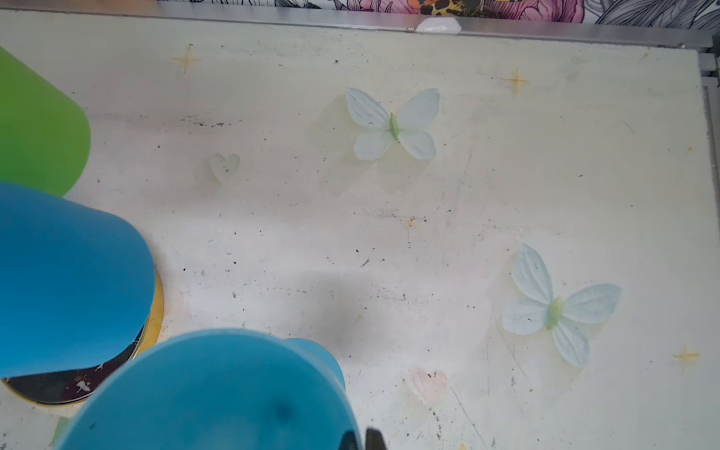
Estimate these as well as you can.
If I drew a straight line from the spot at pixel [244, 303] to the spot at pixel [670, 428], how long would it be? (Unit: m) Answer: 0.411 m.
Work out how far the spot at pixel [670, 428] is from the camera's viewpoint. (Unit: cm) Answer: 27.8 cm.
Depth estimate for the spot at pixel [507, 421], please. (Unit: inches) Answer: 11.1 in.
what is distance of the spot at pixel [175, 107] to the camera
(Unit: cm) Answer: 38.5 cm.
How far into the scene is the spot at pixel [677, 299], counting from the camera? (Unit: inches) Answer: 12.2 in.
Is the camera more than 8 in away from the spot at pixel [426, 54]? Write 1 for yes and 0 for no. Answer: 1
